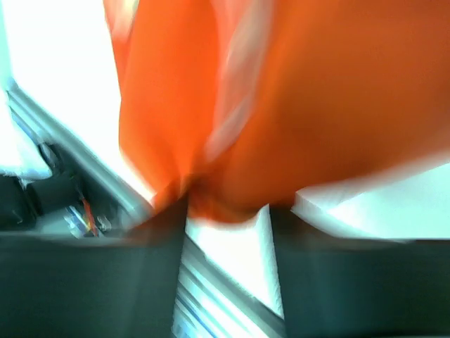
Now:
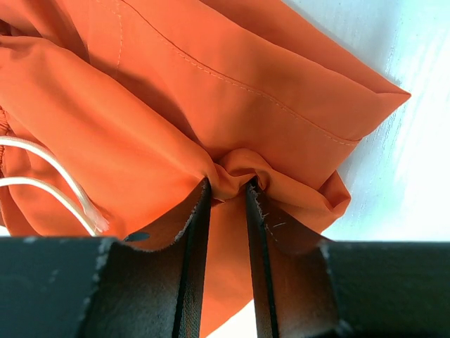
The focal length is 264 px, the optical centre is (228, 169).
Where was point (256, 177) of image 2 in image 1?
moved
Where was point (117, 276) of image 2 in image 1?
on the gripper
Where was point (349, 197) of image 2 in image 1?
moved
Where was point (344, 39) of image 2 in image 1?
out of view
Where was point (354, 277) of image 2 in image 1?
on the gripper
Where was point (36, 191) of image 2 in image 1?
out of view
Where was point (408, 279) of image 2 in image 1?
on the gripper
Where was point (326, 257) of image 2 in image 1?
on the gripper
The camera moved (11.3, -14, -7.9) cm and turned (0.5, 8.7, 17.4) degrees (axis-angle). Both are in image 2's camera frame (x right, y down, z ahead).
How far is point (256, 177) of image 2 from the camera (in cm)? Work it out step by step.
Match in image 1: it moved, so can't triangulate
Estimated depth: about 14.0 cm
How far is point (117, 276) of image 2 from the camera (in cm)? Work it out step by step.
Match in image 1: it moves with the camera, so can't triangulate
Estimated depth: about 3.6 cm
